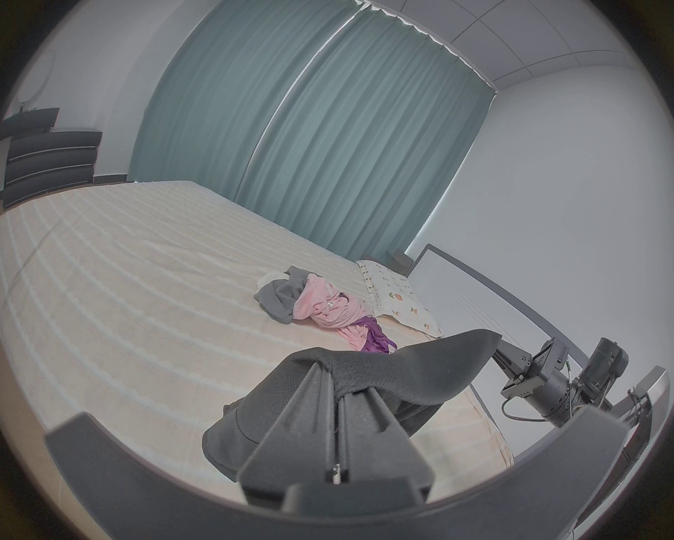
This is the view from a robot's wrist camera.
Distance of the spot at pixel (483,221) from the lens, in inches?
39.3 in

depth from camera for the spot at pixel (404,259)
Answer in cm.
163.3 cm

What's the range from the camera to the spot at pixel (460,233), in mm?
1168 mm

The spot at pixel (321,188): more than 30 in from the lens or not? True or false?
True

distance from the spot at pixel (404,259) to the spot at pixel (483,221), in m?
0.767 m

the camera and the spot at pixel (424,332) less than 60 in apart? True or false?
True

